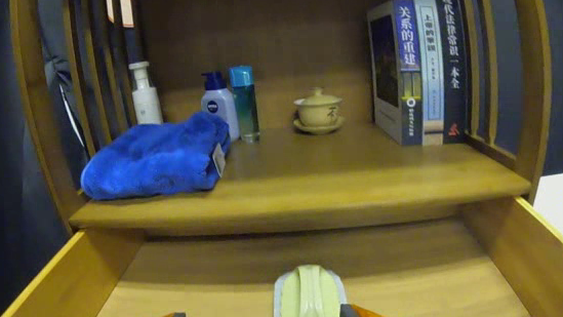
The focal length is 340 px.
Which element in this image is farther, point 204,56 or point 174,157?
point 204,56

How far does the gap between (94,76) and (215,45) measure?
26.6 centimetres

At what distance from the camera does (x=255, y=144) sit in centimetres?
56.0

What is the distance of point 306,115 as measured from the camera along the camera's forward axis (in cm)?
56.9

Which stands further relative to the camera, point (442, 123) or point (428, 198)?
point (442, 123)

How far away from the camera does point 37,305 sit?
224mm

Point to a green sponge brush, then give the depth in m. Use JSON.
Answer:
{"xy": [309, 311], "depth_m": 0.280}

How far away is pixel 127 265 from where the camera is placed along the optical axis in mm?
417

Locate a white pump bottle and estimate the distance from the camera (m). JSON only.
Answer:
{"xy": [146, 95], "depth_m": 0.530}

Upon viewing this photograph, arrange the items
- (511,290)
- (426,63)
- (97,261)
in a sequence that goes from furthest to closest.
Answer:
(426,63) > (97,261) > (511,290)

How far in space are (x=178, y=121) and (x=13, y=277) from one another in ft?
2.341

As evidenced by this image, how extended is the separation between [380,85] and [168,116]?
1.376 ft

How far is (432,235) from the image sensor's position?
42.7cm

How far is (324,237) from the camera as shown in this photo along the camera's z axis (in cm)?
45.8

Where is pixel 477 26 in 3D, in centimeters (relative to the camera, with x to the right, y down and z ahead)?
(27.5, -21.7, 37.6)

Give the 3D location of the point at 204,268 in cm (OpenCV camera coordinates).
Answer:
(-10.1, 16.5, 41.2)

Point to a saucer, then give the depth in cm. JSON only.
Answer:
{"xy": [319, 130], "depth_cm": 56.9}

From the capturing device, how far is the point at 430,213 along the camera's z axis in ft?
1.485

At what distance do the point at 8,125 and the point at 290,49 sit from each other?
82.1cm

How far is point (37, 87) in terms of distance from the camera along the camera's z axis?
0.278 metres

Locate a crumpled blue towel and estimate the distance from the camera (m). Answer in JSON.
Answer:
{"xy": [156, 159], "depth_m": 0.355}
